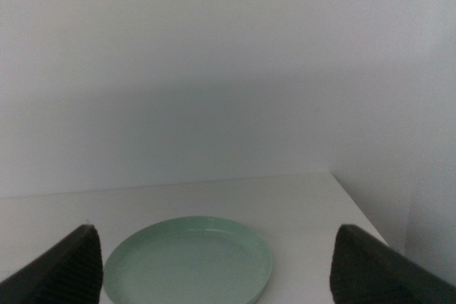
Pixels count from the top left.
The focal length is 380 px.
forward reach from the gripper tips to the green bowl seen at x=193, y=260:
28.3 centimetres
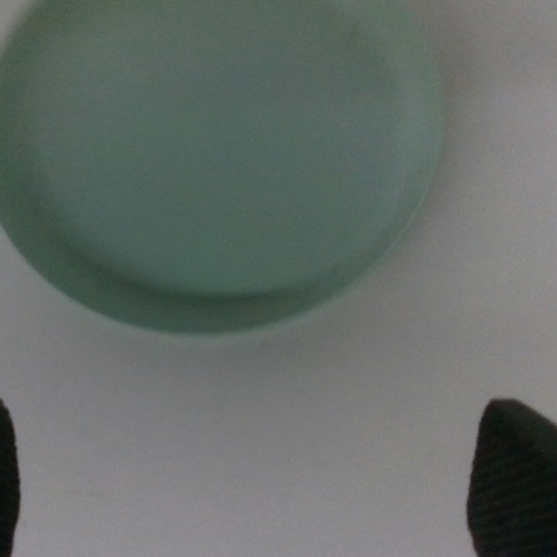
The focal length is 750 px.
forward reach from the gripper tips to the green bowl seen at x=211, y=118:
22.6 centimetres
